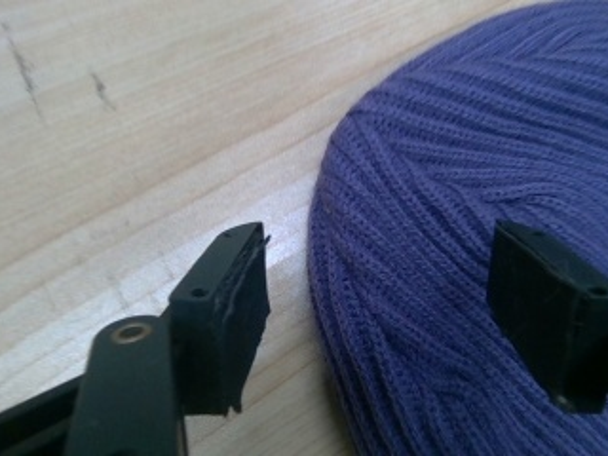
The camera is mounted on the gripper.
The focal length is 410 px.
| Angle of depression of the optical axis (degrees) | 77 deg |
